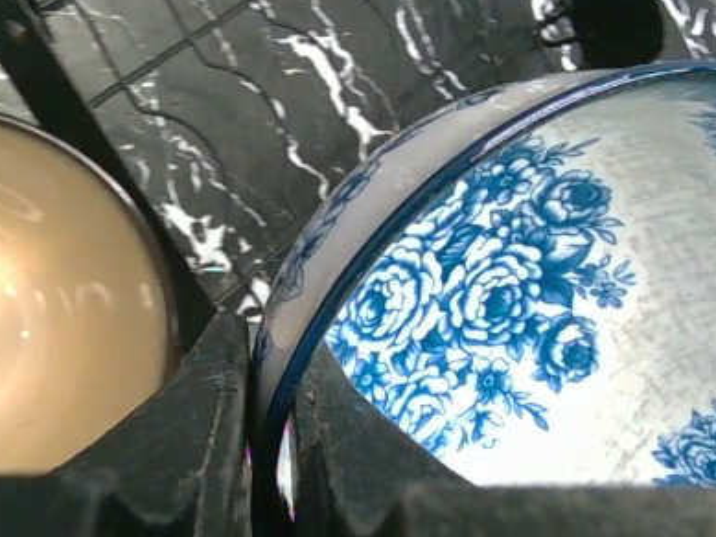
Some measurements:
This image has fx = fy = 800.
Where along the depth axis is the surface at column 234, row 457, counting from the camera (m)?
0.089
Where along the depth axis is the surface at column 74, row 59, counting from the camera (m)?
0.292
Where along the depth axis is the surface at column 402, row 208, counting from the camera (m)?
0.108
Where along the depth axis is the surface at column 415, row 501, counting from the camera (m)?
0.034
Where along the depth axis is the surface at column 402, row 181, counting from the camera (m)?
0.112
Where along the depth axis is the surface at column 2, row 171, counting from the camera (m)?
0.209
